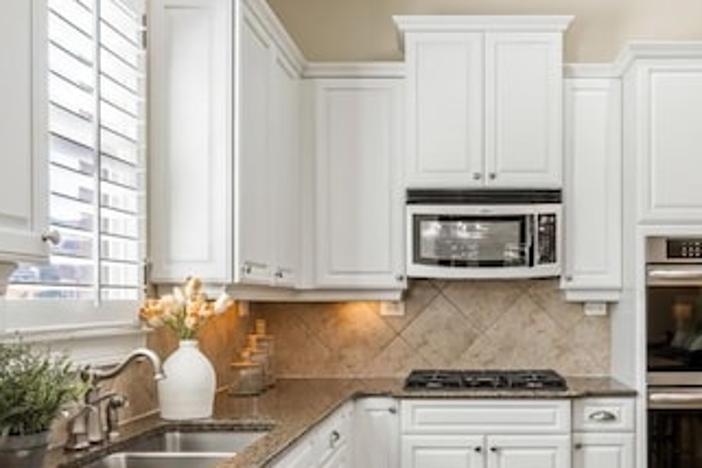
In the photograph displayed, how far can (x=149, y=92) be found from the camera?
8.95ft

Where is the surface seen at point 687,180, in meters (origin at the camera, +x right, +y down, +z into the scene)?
(1.52, -0.25, 3.18)

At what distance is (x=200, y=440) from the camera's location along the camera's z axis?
8.14 feet

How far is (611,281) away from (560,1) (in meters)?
1.48

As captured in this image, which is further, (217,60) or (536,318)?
(536,318)

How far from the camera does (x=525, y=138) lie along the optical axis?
11.3ft

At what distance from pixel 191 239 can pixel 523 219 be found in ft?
4.93

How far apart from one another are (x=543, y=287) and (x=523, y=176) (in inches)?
26.0

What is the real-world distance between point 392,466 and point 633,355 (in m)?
1.22

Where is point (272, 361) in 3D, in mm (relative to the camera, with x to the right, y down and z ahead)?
(-391, 663, 3871)

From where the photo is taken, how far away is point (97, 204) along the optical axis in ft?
7.74

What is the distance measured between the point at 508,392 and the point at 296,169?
144cm

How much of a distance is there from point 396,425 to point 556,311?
1071 millimetres

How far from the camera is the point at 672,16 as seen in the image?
3704 mm

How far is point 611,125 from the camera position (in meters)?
3.50

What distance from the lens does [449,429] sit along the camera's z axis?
10.5 feet

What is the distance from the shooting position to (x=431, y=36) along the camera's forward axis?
3.52 metres

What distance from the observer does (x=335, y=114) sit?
147 inches

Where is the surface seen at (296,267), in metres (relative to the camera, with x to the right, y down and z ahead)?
(-0.24, 0.17, 3.60)

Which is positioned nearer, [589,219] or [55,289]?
[55,289]

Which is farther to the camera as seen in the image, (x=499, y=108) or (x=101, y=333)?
(x=499, y=108)

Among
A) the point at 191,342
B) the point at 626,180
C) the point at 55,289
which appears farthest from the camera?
the point at 626,180

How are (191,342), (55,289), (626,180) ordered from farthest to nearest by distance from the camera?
(626,180) → (191,342) → (55,289)
